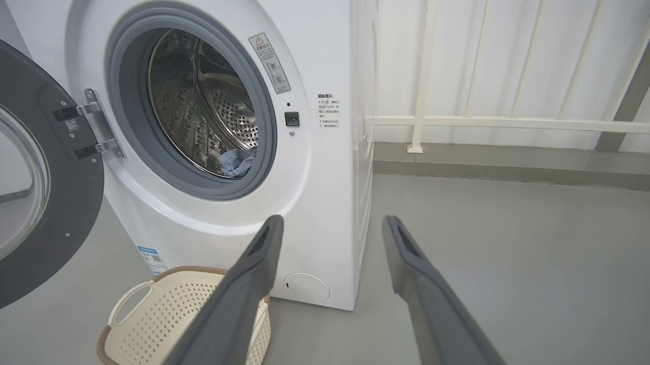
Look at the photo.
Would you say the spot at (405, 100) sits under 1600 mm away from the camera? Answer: yes
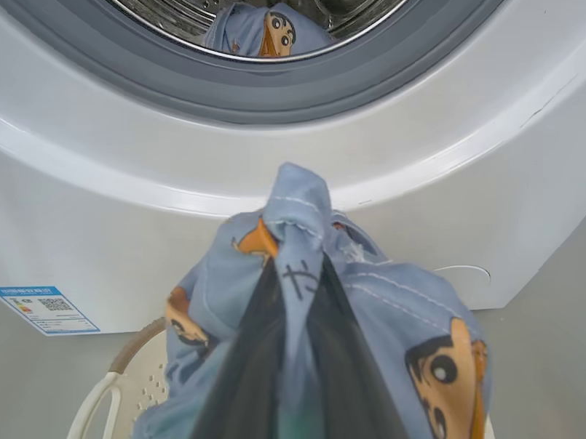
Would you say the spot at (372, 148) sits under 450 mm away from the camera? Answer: yes
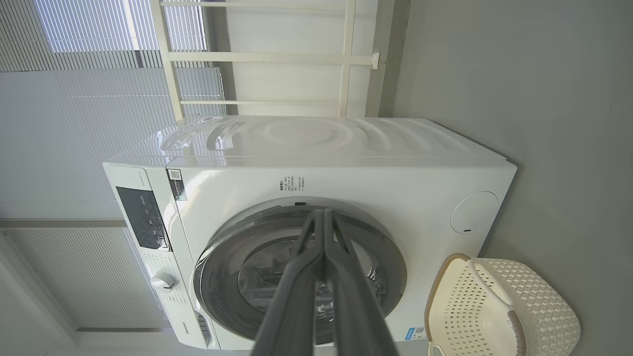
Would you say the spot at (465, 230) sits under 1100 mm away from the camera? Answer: yes
